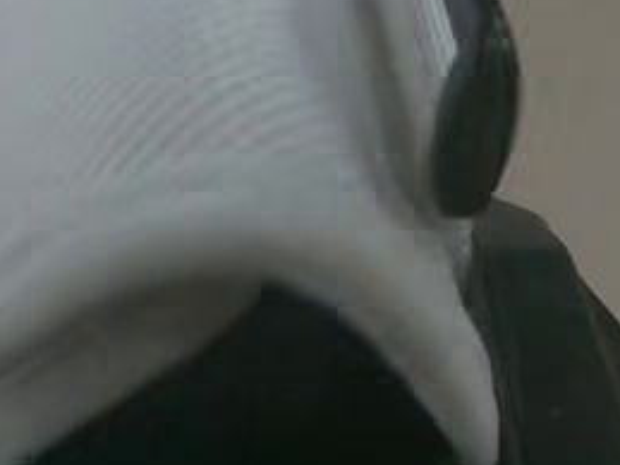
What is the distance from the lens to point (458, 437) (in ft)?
0.195

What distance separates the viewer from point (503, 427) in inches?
2.35

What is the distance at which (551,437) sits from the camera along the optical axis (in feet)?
0.194

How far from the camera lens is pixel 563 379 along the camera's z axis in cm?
6.2

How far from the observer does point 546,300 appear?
2.61 inches

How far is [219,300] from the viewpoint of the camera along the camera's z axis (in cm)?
5.9

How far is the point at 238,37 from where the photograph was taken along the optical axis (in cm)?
6.1

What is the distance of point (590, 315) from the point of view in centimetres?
6.6
